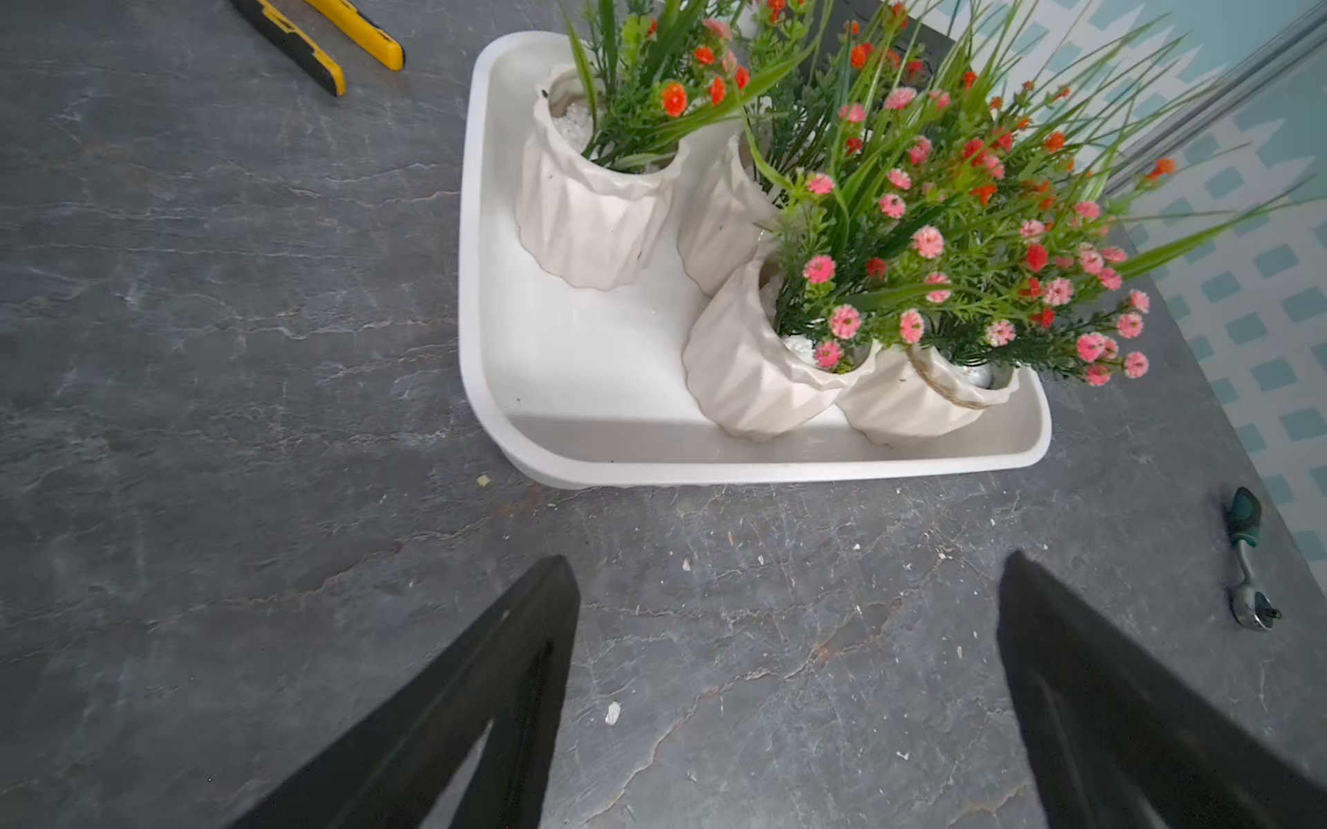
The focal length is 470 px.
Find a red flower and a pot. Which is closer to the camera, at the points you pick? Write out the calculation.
Red flower: at (674, 96), depth: about 19.8 cm
Pot: at (591, 214), depth: about 25.2 cm
Comparison: 19.8 < 25.2
Answer: red flower
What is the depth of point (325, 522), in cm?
19.8
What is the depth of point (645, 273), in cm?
32.7
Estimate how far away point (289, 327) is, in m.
0.221
